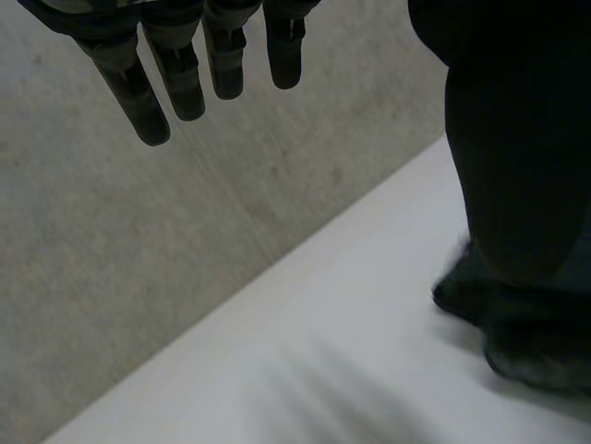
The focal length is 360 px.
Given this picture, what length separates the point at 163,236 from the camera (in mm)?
625

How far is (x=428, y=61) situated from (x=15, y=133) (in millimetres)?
823

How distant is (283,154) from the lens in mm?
706

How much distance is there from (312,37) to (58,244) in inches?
23.39

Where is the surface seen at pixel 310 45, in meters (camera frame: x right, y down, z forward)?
(0.029, -0.357, 0.719)

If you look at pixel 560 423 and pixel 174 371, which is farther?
pixel 174 371

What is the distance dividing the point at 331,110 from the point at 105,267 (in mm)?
515

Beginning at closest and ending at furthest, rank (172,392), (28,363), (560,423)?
(560,423) → (172,392) → (28,363)

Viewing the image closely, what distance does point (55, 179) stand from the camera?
559 mm

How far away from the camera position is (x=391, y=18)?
794 mm

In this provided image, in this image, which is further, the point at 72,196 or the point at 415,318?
the point at 72,196

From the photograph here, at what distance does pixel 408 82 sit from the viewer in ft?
2.682

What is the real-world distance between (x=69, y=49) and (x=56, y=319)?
0.423 metres

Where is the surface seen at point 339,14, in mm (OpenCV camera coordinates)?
(89, -434, 742)

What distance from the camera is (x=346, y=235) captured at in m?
0.618

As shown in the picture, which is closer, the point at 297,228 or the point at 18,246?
the point at 18,246

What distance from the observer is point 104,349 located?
59.5cm

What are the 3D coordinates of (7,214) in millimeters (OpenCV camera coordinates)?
(-431, -16, 537)

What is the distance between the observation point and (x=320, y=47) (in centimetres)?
72.9

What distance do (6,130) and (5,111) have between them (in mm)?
28

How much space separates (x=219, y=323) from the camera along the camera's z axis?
58.8 centimetres

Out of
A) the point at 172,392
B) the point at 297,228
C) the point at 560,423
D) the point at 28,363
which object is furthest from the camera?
the point at 297,228

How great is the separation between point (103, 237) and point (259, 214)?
269 millimetres
